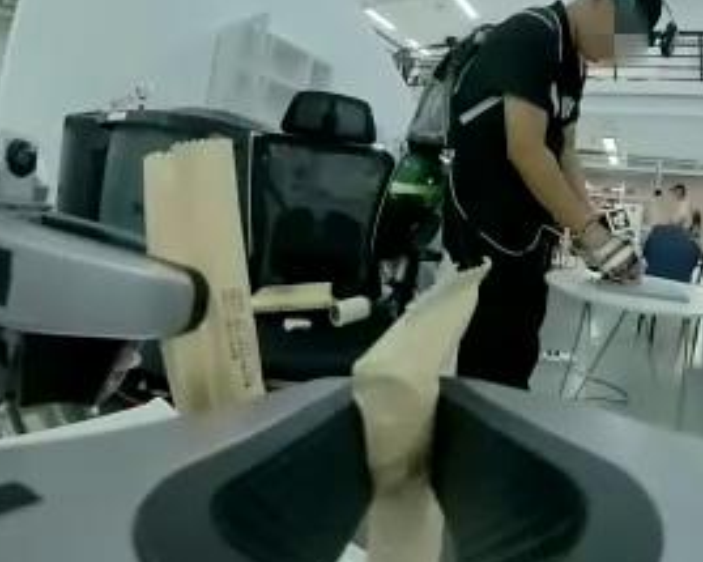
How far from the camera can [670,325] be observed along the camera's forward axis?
8.117ft

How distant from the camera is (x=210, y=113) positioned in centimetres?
130.6

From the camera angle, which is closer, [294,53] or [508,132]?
[508,132]

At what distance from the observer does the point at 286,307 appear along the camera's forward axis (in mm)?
1149

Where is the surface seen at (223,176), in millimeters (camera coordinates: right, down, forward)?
(-50, -39, 147)

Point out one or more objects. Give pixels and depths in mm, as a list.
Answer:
- round white table [641,299]: 761 mm

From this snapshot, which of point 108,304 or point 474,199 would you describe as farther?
point 474,199

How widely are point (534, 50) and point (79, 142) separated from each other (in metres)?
1.745

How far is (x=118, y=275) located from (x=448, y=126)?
1014 millimetres

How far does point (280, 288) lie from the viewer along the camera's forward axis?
1.239 meters

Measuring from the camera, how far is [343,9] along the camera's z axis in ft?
11.162

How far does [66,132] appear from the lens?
1.404 m

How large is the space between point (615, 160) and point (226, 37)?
5.996 m

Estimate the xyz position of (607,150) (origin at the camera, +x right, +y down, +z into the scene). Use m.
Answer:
(4.159, -1.999, 5.258)

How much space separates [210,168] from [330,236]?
1277mm

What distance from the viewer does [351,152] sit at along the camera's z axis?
1408 mm

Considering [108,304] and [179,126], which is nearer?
[108,304]

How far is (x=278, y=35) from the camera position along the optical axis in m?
2.421
